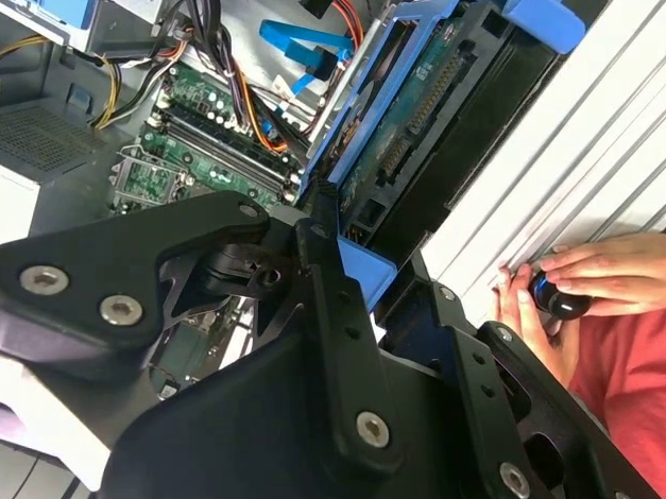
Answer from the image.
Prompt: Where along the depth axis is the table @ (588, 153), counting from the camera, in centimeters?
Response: Approximately 43.1 cm

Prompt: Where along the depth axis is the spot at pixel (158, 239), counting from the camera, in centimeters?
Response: Approximately 8.4 cm

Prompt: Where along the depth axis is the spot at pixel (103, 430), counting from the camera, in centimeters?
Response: Approximately 6.1 cm

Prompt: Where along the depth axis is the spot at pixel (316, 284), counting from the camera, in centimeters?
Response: Approximately 8.9 cm

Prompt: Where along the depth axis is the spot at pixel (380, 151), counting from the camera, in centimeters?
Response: Approximately 12.6 cm

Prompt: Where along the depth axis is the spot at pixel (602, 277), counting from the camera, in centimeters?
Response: Approximately 42.9 cm

